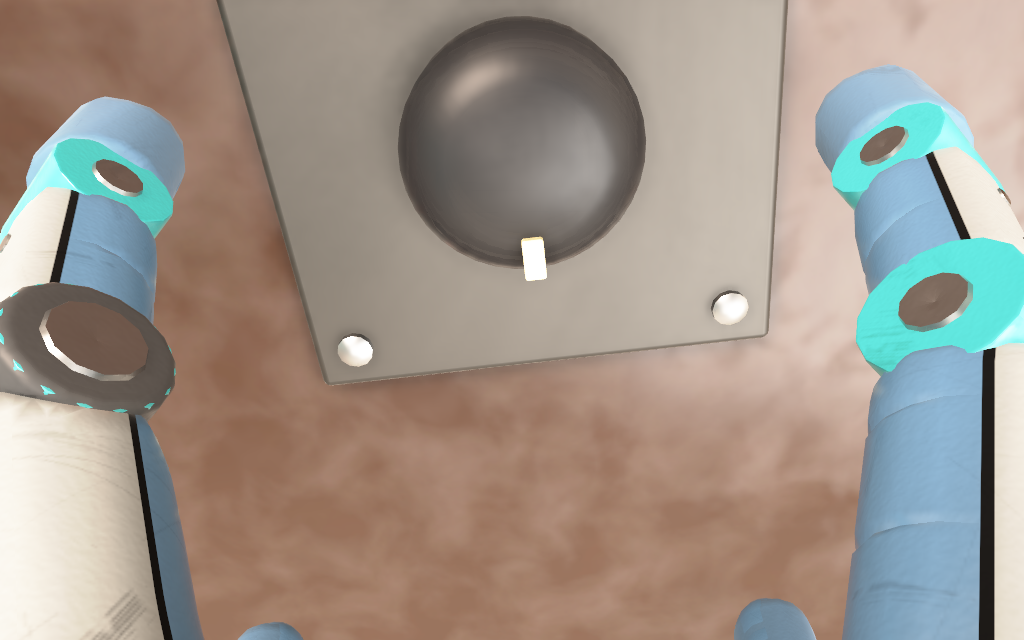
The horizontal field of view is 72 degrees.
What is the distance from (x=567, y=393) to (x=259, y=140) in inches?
7.07

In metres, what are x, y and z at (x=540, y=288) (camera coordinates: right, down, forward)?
(0.013, -0.014, 0.313)

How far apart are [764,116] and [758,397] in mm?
141

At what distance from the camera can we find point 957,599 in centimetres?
4.5

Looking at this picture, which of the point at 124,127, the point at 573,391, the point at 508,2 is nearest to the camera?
the point at 124,127

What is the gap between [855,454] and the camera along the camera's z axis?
370mm

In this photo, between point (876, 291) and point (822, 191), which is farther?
point (822, 191)

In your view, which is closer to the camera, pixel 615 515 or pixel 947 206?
pixel 947 206

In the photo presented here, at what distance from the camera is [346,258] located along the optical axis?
0.304 m

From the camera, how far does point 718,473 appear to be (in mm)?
374

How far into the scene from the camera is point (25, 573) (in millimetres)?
46

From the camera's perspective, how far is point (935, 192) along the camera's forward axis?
70 millimetres

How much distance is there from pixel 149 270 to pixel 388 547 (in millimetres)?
343

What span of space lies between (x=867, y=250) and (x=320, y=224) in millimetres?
253

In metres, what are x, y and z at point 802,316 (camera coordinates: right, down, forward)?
(0.136, -0.002, 0.331)

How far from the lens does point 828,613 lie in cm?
42.5

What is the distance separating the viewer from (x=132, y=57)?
27.2 cm

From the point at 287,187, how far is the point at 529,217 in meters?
0.105

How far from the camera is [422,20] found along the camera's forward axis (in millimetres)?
261

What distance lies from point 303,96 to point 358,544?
9.48 inches

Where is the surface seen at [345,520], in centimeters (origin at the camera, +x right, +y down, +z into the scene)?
(-9.0, 10.8, 38.3)

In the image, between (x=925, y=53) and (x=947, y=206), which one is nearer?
(x=947, y=206)

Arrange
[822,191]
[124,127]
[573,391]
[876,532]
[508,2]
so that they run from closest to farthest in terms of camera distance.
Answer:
[876,532], [124,127], [508,2], [822,191], [573,391]
